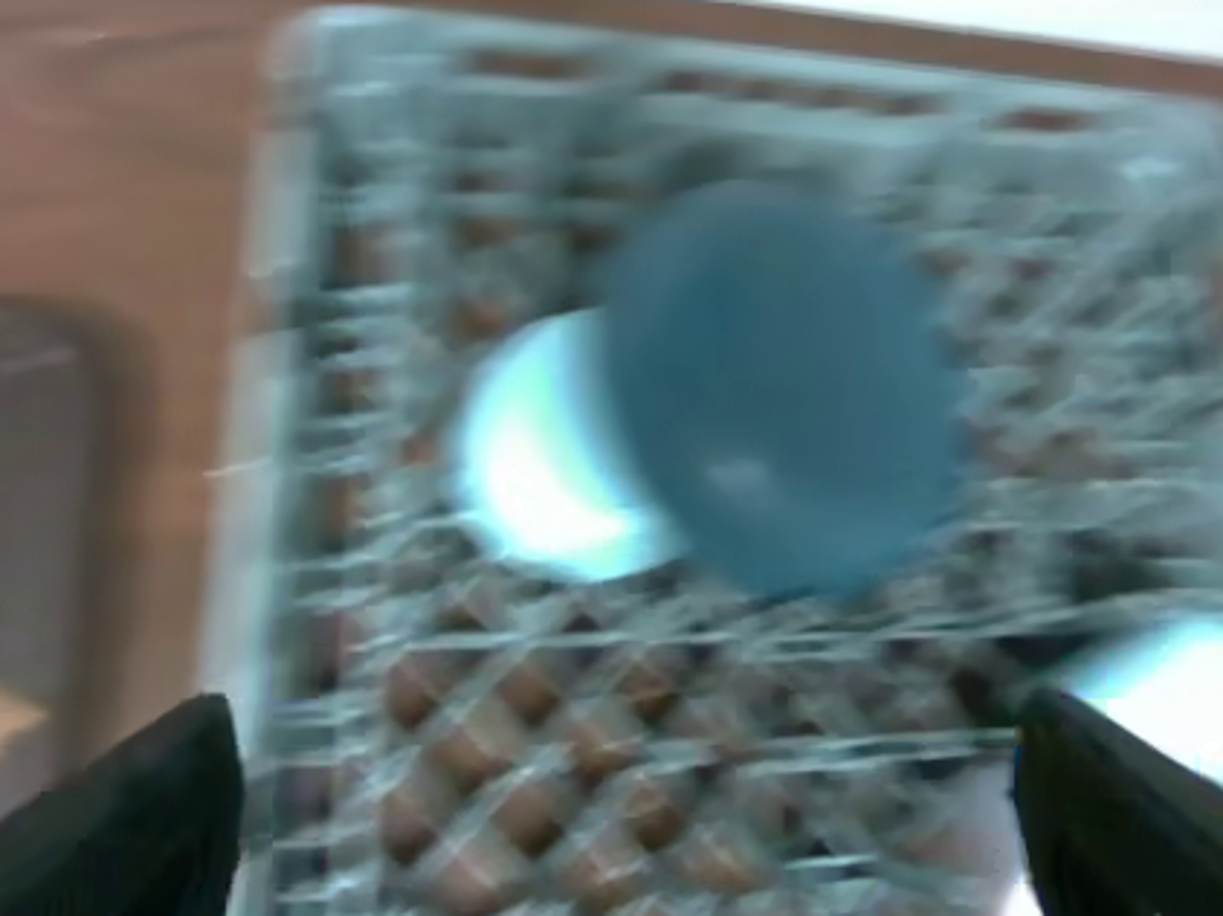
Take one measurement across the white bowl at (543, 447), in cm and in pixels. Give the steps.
Physical span ≈ 10.6 cm
Opposite edges: (503, 342), (586, 580)
Apparent span = √((586 - 503)² + (580 - 342)²) = 252 px
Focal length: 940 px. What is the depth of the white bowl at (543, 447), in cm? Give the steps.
Depth = focal length × physical span / apparent span = 940 × 10.6 / 252 = 39.5 cm
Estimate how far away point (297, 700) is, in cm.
39.4
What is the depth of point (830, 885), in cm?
40.8
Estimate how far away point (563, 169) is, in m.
0.502
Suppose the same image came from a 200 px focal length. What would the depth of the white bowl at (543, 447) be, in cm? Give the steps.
Depth = focal length × physical span / apparent span = 200 × 10.6 / 252 = 8.4 cm
